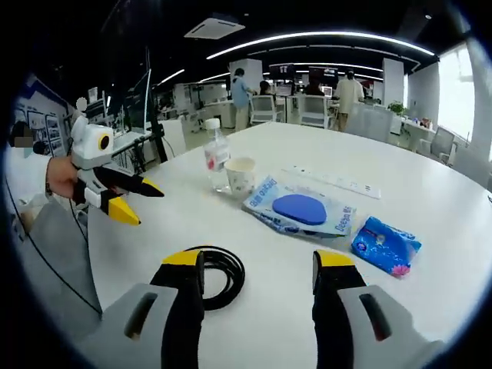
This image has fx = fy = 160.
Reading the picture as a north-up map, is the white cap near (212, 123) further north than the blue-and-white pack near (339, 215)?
Yes
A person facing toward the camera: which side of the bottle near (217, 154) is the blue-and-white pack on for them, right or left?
Left
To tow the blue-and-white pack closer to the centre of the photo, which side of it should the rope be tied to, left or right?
Left
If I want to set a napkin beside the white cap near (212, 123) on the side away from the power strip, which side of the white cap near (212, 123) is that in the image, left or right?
Left
